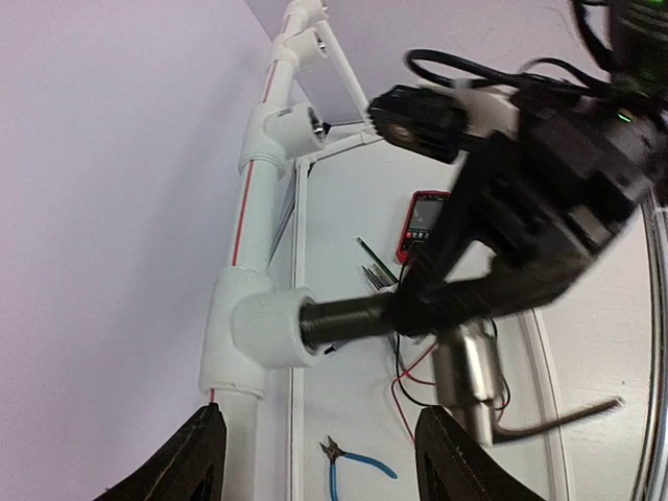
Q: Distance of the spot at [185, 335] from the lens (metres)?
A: 0.599 m.
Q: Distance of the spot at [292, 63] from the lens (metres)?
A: 0.316 m.
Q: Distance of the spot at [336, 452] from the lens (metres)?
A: 0.469 m.
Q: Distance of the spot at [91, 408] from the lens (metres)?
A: 0.431 m.
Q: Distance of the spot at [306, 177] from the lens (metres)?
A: 0.816 m.
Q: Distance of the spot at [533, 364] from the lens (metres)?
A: 0.413 m.
